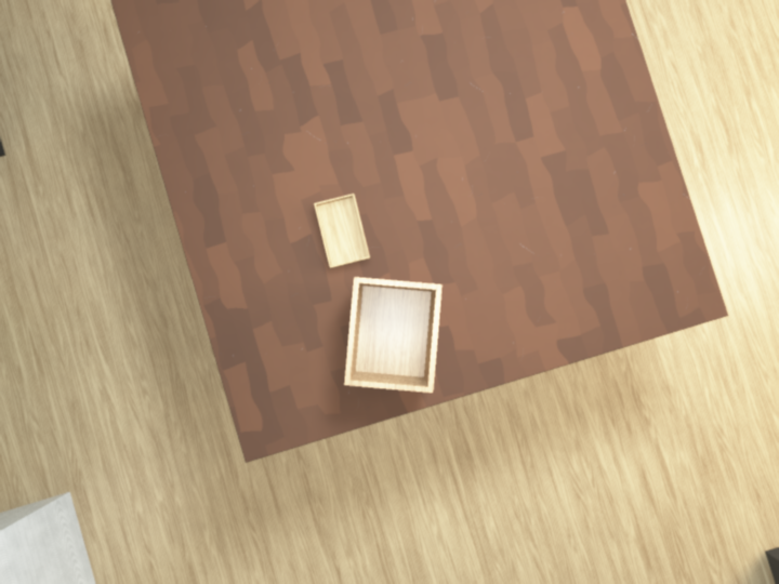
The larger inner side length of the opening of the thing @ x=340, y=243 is 13 cm.
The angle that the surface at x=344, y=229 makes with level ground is 0°.
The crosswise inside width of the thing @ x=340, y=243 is 8 cm.
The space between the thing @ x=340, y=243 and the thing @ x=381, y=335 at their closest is 4 cm.
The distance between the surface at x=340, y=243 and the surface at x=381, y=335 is 21 cm.
